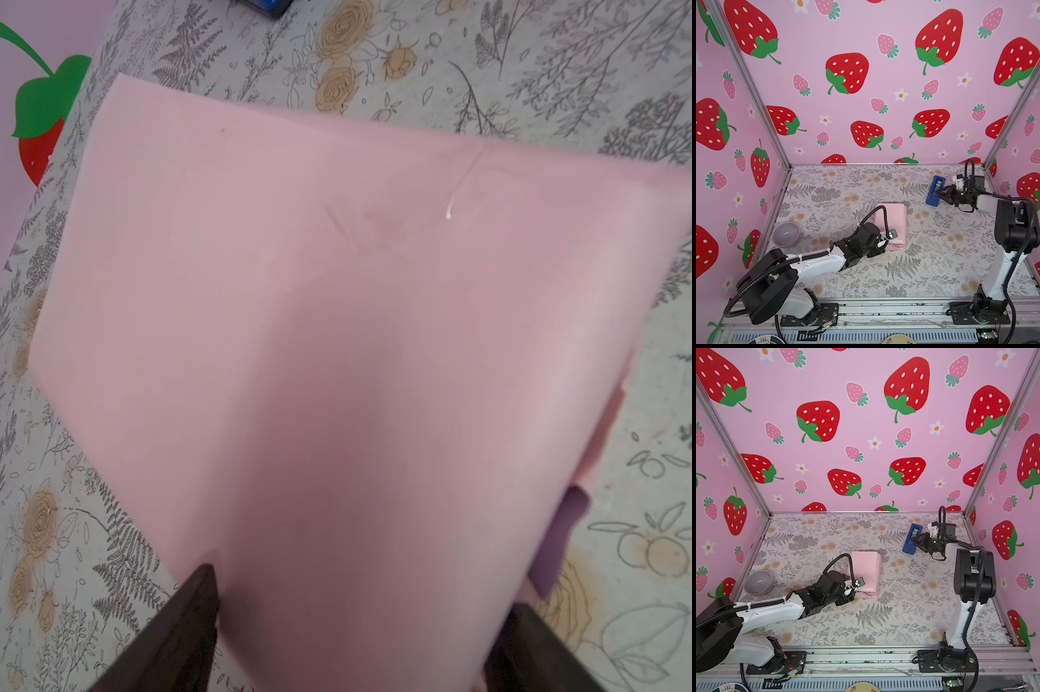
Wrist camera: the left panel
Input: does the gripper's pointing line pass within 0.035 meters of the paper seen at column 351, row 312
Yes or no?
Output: No
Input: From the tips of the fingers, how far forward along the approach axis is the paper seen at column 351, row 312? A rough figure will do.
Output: 0.02 meters
